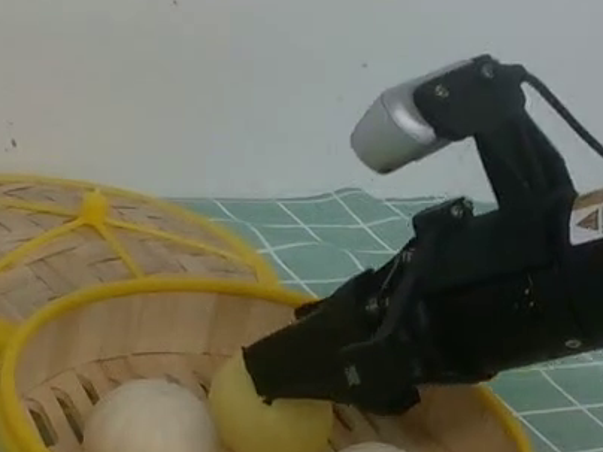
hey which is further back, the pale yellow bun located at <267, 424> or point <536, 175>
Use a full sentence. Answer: Of the two, the pale yellow bun located at <267, 424> and point <536, 175>, the farther is the pale yellow bun located at <267, 424>.
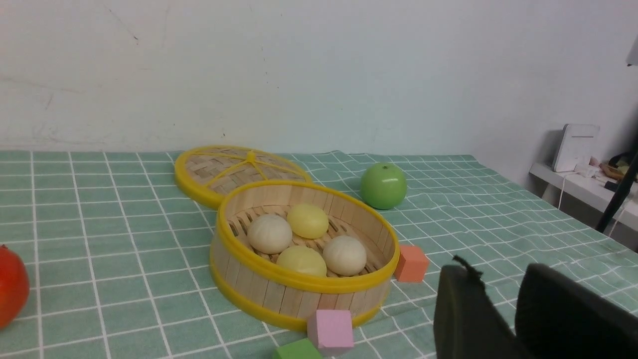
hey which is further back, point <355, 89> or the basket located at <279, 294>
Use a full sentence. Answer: Of the two, point <355, 89> and the basket located at <279, 294>, the farther is point <355, 89>.
